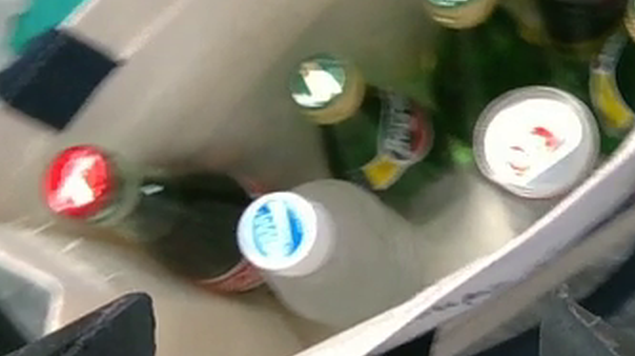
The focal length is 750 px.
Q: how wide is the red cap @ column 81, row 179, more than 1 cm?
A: Yes.
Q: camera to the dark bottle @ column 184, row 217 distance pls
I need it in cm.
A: 31.8 cm.
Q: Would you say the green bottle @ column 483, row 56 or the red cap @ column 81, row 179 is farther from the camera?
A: The green bottle.
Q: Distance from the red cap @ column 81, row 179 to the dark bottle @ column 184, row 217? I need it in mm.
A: 58 mm.
